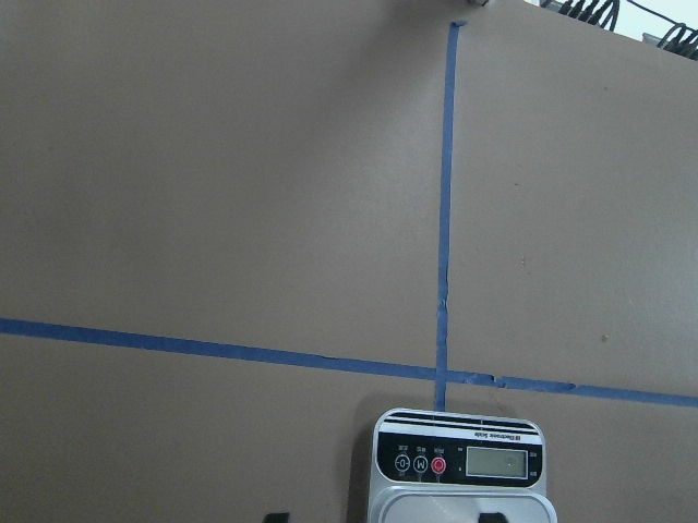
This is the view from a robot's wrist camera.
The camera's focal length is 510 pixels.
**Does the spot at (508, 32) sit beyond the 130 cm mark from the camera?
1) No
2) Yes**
1

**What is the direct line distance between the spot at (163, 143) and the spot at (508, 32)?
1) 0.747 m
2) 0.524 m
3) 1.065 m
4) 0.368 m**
4

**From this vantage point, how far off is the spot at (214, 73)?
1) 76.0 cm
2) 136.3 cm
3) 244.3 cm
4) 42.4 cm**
4

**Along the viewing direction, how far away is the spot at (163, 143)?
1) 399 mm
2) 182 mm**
1

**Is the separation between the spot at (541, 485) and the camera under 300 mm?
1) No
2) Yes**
1

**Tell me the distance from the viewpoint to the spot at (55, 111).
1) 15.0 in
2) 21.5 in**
1

